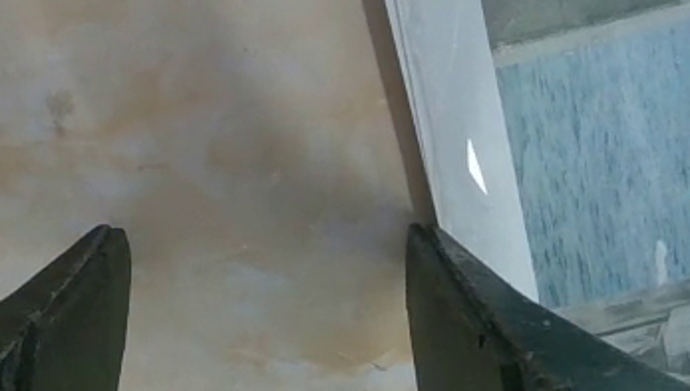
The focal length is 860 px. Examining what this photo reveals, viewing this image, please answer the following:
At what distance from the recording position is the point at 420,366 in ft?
0.458

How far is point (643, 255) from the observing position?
155 millimetres

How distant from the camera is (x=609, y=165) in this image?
14.7 cm

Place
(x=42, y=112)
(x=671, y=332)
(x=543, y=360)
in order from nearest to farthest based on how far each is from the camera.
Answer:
1. (x=543, y=360)
2. (x=42, y=112)
3. (x=671, y=332)

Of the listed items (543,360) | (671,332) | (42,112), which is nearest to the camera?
(543,360)

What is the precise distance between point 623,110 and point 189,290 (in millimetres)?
80

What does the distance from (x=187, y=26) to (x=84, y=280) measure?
0.149 ft

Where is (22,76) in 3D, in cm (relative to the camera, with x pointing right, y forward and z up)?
(-5.3, 13.7, 2.0)

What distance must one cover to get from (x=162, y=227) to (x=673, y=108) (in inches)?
3.45

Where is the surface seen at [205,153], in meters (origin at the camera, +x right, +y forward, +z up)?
(-0.024, 0.144, 0.007)

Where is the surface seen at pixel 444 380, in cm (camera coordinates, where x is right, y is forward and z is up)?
(1.3, 12.3, -2.5)

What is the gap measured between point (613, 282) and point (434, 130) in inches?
1.70

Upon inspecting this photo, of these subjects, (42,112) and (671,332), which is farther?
(671,332)

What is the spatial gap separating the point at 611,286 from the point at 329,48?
66 mm

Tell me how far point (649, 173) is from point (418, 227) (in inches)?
1.55

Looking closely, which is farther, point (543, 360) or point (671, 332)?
point (671, 332)

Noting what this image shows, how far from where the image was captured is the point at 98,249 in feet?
0.419

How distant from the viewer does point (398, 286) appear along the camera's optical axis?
0.157m

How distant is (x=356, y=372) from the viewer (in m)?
0.164

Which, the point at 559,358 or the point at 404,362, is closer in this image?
the point at 559,358

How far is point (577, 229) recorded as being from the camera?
152 mm

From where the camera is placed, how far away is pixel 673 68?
14.1 centimetres

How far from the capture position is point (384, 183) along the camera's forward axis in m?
0.148
